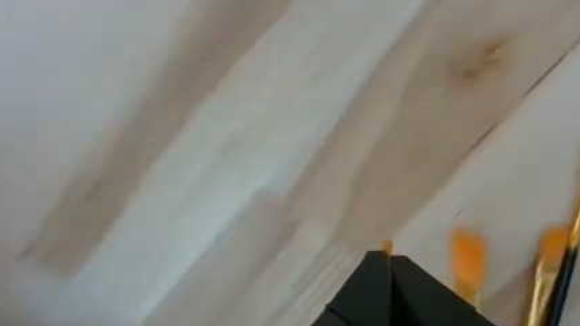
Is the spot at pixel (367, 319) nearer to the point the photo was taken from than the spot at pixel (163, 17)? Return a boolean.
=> True
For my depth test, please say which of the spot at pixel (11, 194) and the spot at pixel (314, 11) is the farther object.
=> The spot at pixel (11, 194)
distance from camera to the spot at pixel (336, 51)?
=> About 4.8 inches
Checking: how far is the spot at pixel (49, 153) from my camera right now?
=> About 5.4 inches
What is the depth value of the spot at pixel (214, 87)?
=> About 5.0 inches
